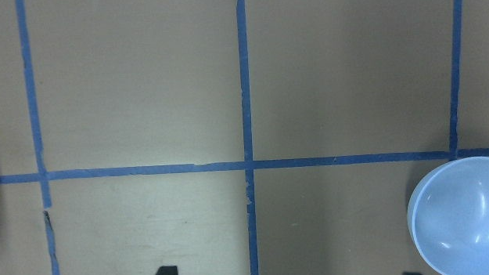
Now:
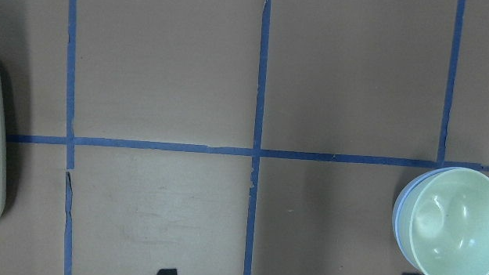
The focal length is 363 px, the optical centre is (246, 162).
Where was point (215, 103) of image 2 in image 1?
[197, 117]
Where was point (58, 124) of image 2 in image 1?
[26, 159]
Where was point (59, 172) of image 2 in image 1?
[36, 213]
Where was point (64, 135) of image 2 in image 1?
[35, 171]
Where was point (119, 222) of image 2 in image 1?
[108, 259]
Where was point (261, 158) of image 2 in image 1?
[255, 171]
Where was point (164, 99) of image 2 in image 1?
[140, 119]
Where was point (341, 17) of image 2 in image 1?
[325, 3]
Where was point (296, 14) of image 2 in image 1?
[274, 6]
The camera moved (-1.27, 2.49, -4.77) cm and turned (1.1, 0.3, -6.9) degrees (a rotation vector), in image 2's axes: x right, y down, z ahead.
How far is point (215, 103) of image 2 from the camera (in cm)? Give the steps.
Match in image 1: (197, 117)
Lens distortion: small
Without the rotation = (197, 117) rotated by (-1.1, -0.3, 6.9) degrees = (201, 118)
Parallax in y = 118 − 103 = 15 px
Pixels from centre = 118 − 162 = -44 px
Depth = (focal length × move down − pixels from centre × move ahead) / parallax = (363 × 2.49 − (-44) × (-4.77)) / 15 = (903.87 − 209.88) / 15 = 693.99 / 15 = 46.3 cm
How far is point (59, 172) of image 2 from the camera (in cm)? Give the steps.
Match in image 1: (36, 213)
Lens distortion: small
Without the rotation = (36, 213) rotated by (-1.1, -0.3, 6.9) degrees = (28, 194)
Parallax in x = 28 − 59 = -31 px
Pixels from centre = 28 − 246 = -218 px
Depth = (focal length × move right − pixels from centre × move ahead) / parallax = (363 × (-1.27) − (-218) × (-4.77)) / (-31) = (-461.01 − 1039.86) / (-31) = -1500.87 / (-31) = 48.4 cm
